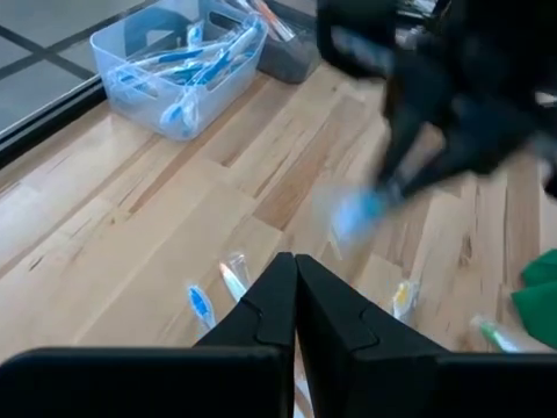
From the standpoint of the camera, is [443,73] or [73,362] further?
[443,73]

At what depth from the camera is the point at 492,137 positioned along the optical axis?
182mm

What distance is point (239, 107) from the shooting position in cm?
50.0

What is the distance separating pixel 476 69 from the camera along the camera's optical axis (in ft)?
0.623

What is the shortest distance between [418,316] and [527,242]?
196mm

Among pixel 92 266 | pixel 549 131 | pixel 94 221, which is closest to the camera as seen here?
pixel 549 131

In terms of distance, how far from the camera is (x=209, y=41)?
0.524 m

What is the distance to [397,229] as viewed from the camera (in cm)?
42.2

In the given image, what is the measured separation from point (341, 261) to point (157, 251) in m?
0.179

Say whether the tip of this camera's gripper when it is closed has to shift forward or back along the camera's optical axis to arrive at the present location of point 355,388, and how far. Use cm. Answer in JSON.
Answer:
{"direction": "back", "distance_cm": 5.2}

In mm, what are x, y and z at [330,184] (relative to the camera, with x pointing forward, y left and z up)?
(444, -59, 29)

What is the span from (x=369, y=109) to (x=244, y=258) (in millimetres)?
325

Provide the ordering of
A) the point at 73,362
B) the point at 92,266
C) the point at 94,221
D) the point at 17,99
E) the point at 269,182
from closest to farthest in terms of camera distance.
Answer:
1. the point at 73,362
2. the point at 92,266
3. the point at 94,221
4. the point at 269,182
5. the point at 17,99

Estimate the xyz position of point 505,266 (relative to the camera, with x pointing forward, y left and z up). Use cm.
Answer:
(41.9, -24.7, -6.3)

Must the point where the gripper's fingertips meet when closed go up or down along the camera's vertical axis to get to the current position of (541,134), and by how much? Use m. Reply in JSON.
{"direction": "up", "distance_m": 0.056}

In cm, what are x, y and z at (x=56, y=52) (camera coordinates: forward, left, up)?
(191.7, 117.7, 82.6)

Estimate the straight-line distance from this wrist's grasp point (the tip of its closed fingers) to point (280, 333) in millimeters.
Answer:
47

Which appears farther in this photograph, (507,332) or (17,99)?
(17,99)

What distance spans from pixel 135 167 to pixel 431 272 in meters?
0.330

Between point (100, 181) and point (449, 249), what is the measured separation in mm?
379

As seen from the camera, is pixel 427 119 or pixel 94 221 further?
pixel 94 221

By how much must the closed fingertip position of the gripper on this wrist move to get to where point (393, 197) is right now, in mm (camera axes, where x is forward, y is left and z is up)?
(79, -52, 25)

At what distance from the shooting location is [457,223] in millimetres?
447

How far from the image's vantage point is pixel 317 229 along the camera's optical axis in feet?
1.305

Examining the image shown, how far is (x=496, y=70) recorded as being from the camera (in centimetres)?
18.7

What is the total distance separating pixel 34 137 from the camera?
1.256 ft

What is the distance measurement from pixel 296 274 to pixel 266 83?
0.500 meters
